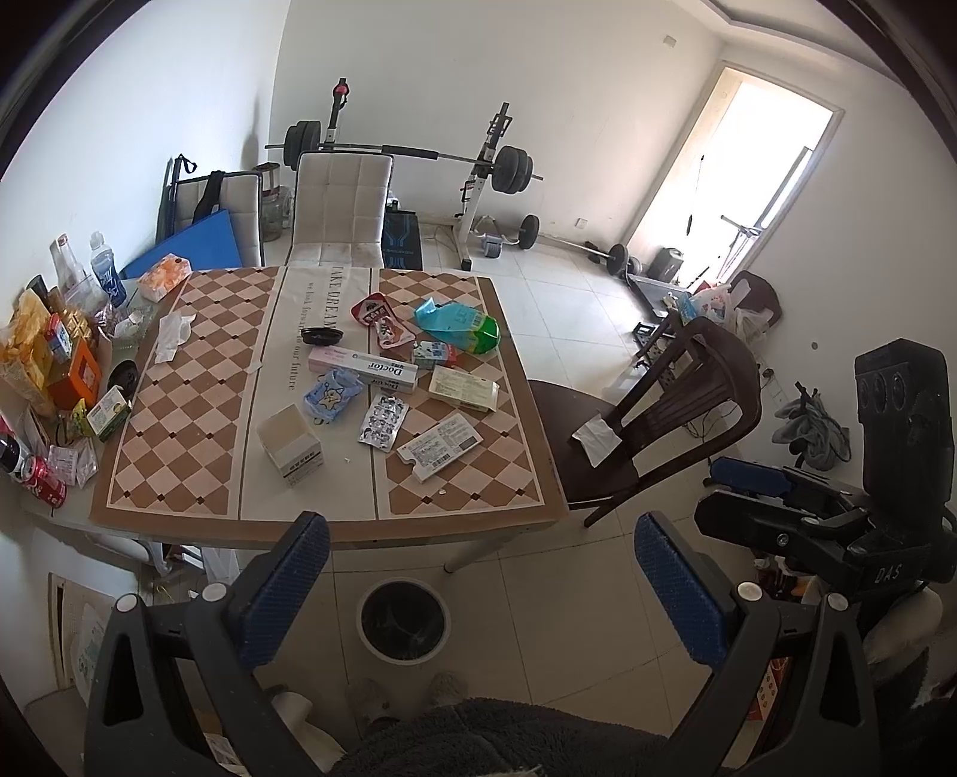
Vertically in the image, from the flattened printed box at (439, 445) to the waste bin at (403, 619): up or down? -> down
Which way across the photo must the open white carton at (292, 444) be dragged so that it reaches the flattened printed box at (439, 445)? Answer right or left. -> right
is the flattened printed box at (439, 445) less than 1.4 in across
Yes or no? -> no
